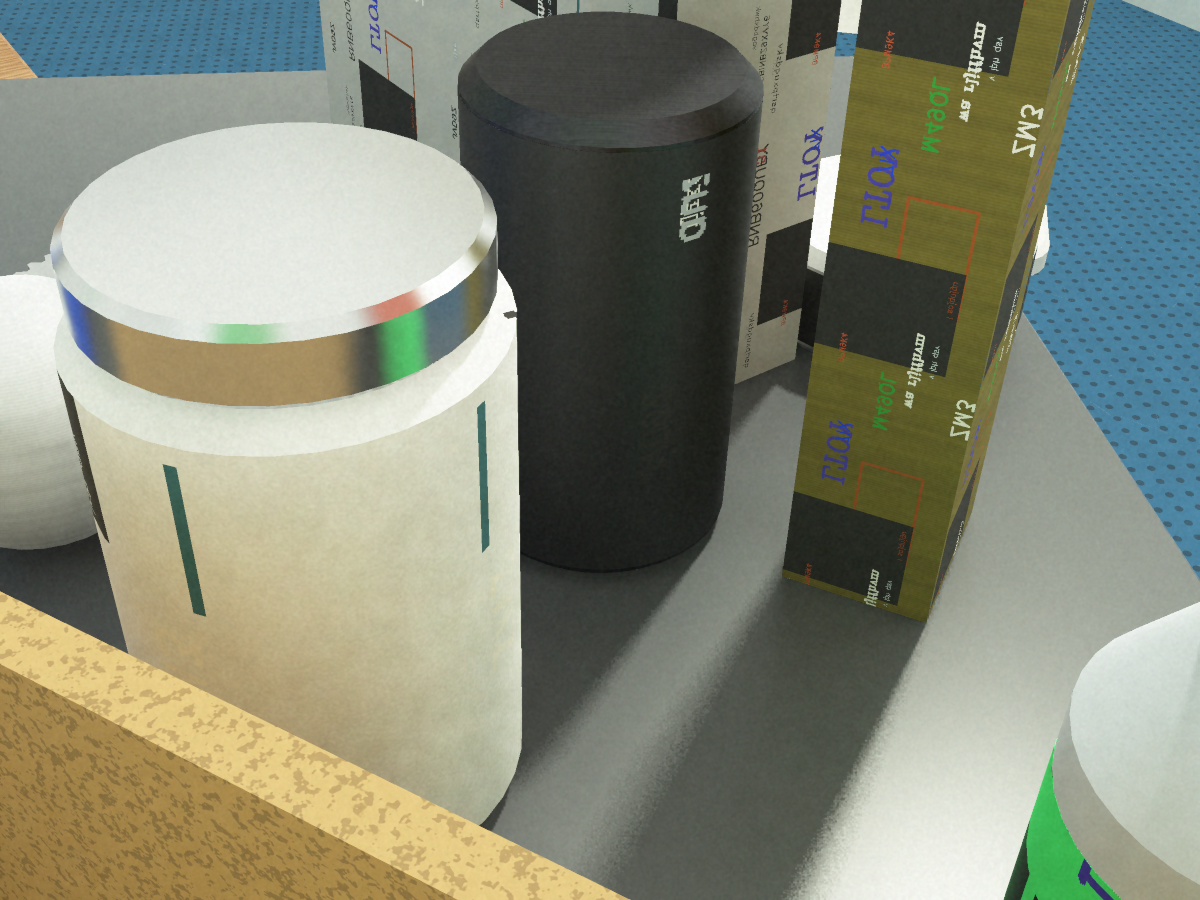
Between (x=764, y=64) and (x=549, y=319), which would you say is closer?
(x=549, y=319)

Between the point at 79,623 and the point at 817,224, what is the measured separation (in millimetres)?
237

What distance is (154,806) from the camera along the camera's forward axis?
6.64 inches

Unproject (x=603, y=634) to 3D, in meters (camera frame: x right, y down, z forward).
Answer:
(0.001, 0.044, 0.343)

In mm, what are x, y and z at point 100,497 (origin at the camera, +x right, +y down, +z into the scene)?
(-82, 8, 235)

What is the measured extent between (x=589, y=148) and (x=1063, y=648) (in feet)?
0.545

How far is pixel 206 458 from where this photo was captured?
0.214 metres

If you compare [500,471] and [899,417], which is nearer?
[500,471]

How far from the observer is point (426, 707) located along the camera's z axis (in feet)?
0.845

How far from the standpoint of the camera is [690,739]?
31.8 centimetres

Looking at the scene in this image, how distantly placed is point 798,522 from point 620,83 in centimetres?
11.4

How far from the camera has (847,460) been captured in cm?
33.0

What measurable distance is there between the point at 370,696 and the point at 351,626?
1.8 centimetres

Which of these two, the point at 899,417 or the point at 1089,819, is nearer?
the point at 1089,819

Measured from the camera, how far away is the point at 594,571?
0.354 metres

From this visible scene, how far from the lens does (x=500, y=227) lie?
30.5 centimetres

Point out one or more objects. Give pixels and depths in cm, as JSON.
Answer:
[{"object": "jar", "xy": [308, 439], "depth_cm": 21.4}]

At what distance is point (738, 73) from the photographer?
304mm
